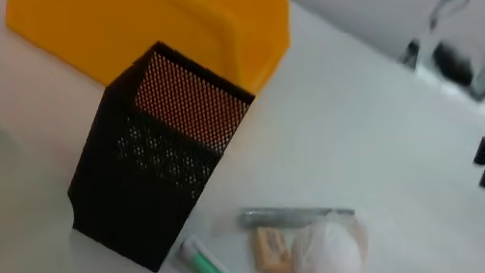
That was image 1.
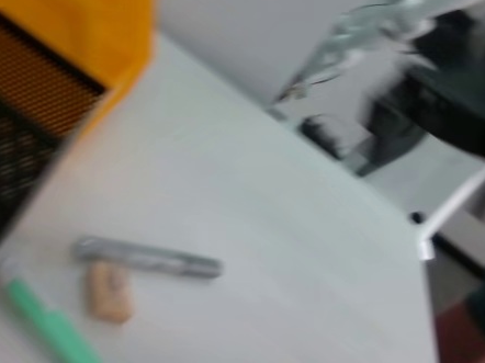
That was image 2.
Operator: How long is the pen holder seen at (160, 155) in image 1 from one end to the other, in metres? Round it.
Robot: 0.13m
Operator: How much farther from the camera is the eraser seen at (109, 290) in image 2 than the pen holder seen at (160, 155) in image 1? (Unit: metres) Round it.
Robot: 0.06m
